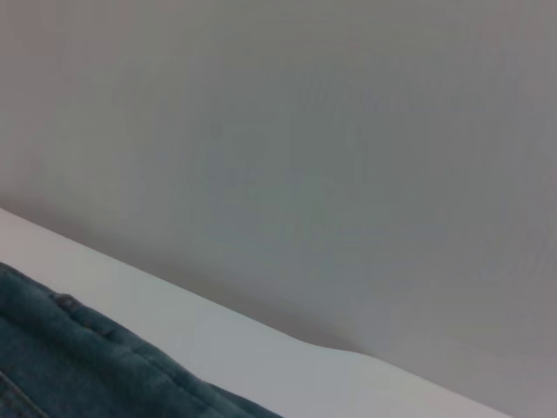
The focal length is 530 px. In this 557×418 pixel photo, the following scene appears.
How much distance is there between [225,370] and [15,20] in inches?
13.92

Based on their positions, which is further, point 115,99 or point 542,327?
point 115,99

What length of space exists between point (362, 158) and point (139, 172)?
19.7 centimetres

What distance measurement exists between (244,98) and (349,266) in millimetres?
145

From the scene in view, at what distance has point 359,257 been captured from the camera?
0.383m

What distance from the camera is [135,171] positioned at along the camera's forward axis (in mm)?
451

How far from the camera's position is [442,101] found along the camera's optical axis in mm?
329

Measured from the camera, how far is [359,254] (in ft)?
1.254

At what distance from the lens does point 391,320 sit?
0.387 m

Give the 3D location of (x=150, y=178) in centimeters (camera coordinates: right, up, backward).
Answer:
(-11.3, 2.6, -44.5)

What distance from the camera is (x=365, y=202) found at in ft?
1.211

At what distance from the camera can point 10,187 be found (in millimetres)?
521

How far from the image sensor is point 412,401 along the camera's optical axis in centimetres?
35.5

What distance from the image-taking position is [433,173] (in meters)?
0.343

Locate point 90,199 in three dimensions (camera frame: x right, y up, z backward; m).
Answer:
(-0.177, 0.010, -0.482)

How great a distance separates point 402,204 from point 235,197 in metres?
0.131

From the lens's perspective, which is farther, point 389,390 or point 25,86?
point 25,86

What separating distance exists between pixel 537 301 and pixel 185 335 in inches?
9.07

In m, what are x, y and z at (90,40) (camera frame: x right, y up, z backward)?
(-0.157, 0.138, -0.431)

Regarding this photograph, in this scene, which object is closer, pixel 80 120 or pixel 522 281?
pixel 522 281

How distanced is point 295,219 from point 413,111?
0.386 ft
